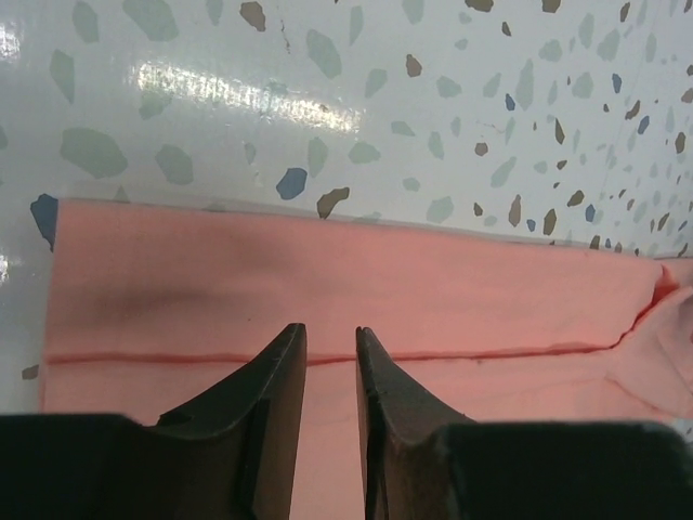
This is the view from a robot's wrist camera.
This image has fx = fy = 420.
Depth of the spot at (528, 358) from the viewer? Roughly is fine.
Around 32 cm
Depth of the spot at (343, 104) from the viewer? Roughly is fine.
Around 19 cm
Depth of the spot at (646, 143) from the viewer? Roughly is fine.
Around 33 cm
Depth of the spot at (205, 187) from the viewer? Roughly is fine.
Around 17 cm
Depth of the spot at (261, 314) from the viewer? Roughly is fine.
Around 19 cm
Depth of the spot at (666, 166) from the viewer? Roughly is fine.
Around 36 cm
